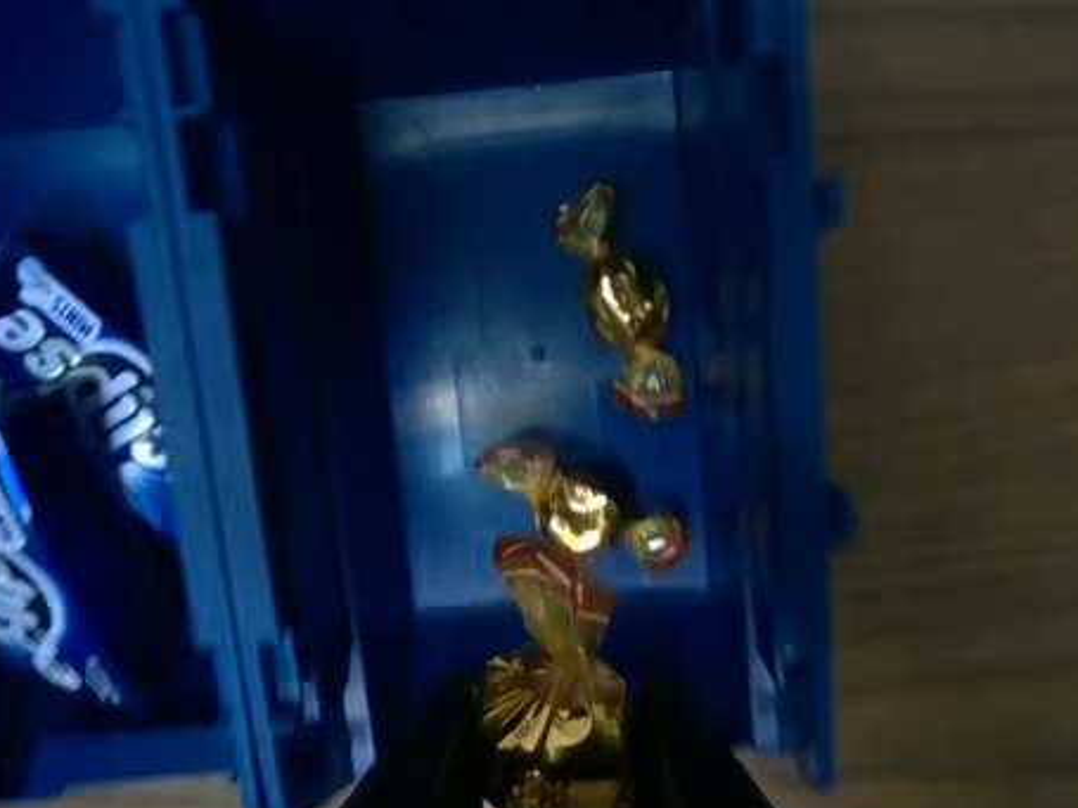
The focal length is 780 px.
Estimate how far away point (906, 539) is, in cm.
21.4
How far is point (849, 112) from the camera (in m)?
0.200
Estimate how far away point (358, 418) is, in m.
0.182
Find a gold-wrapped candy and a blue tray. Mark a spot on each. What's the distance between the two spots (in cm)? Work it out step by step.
Gold-wrapped candy: at (621, 285), depth ≈ 19.8 cm
Blue tray: at (323, 155), depth ≈ 17.2 cm
Offset across the image ≈ 7.2 cm
Depth offset = 19.8 - 17.2 = 2.6 cm
Total distance = √(offset across the image² + depth offset²) = √(7.2² + 2.6²) = 7.7 cm
